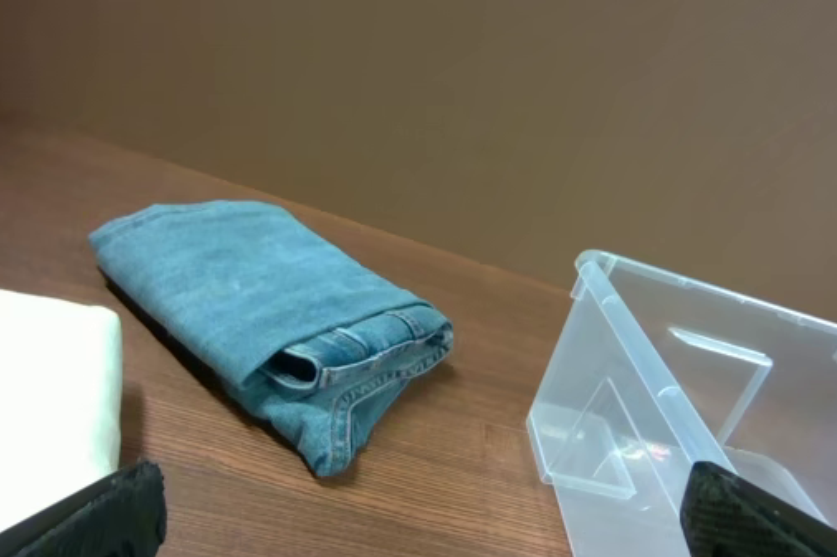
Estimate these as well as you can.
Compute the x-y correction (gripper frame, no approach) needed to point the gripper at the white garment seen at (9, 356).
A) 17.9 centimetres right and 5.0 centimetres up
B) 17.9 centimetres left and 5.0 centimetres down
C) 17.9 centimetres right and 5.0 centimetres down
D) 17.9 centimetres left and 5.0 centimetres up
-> B
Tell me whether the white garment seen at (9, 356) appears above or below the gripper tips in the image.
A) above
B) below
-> A
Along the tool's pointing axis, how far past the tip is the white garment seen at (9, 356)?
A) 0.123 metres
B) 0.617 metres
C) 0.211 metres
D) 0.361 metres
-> A
